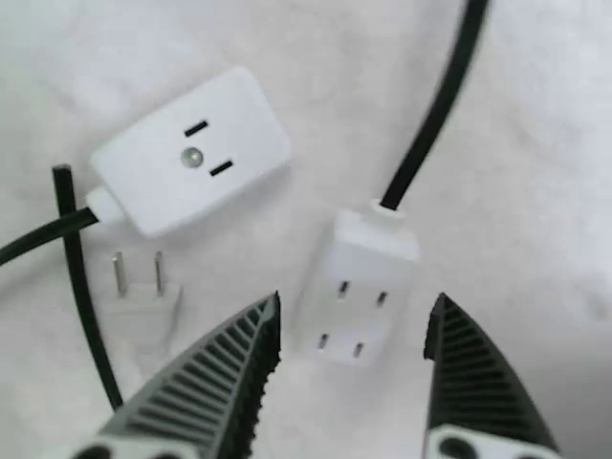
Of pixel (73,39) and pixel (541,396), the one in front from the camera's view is pixel (73,39).
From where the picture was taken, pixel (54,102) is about 0.134 m away.
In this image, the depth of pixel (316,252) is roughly 0.152 m.
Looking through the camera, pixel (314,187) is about 0.143 m away.
